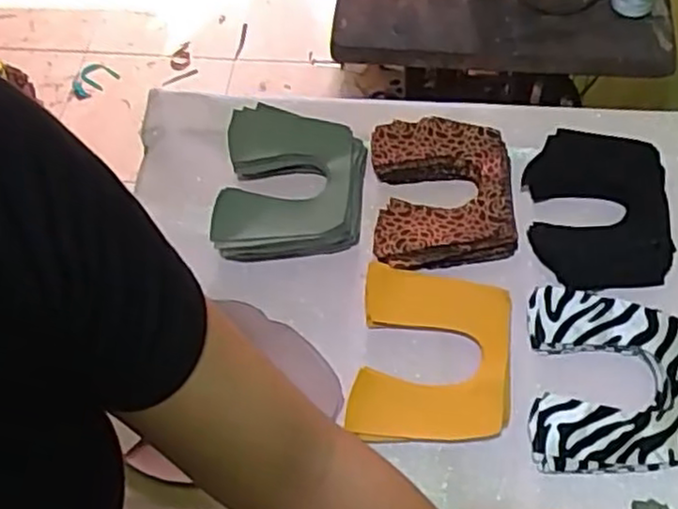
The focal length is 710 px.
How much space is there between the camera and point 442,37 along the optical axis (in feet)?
2.713

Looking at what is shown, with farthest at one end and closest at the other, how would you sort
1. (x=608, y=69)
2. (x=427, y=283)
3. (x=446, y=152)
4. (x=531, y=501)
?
(x=608, y=69) → (x=446, y=152) → (x=427, y=283) → (x=531, y=501)

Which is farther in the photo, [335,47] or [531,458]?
[335,47]

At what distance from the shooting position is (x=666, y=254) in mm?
647

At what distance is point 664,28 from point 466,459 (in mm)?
559

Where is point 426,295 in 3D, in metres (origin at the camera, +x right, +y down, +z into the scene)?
(0.078, 0.036, 0.636)

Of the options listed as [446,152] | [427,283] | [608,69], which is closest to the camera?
[427,283]

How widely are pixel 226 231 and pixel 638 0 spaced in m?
0.538

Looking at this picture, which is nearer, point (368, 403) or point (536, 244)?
point (368, 403)

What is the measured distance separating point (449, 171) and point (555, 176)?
104mm

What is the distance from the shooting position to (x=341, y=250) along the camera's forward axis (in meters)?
0.685

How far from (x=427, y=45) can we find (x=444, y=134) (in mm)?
171

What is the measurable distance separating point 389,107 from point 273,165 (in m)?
0.144

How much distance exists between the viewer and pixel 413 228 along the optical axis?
0.669 metres

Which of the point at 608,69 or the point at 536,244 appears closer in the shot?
the point at 536,244

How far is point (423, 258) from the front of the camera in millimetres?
655

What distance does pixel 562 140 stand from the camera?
70.8cm

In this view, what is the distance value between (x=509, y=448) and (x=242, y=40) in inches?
64.38

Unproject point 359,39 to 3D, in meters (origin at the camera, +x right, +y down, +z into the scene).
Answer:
(0.023, -0.249, 0.829)

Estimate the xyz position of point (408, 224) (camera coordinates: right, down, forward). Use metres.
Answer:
(0.066, -0.028, 0.672)

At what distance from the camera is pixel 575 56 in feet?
2.695

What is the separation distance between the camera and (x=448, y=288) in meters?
0.640

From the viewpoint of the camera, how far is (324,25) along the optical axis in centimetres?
191.3
